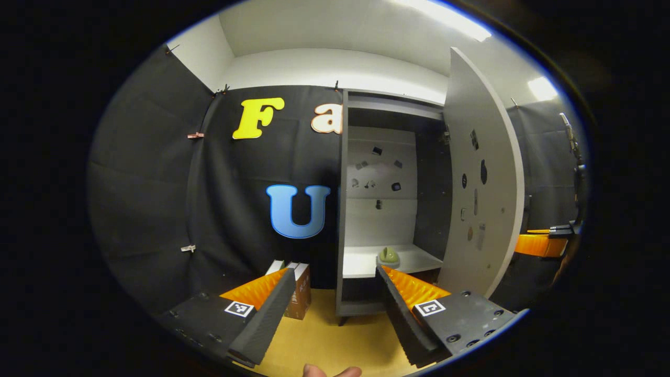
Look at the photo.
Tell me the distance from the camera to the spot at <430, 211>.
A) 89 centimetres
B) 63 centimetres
B) 63 centimetres
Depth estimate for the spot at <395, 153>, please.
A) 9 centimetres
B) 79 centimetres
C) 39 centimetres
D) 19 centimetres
B) 79 centimetres
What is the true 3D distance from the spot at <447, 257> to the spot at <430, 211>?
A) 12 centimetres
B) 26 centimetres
B) 26 centimetres
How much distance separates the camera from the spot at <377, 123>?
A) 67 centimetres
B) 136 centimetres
A) 67 centimetres
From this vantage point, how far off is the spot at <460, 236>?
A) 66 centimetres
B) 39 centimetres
B) 39 centimetres
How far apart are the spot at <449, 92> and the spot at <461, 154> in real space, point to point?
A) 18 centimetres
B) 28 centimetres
B) 28 centimetres
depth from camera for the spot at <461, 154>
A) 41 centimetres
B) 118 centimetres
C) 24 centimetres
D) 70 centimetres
A) 41 centimetres
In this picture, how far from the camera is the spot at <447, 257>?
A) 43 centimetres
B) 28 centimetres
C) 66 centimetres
A) 43 centimetres
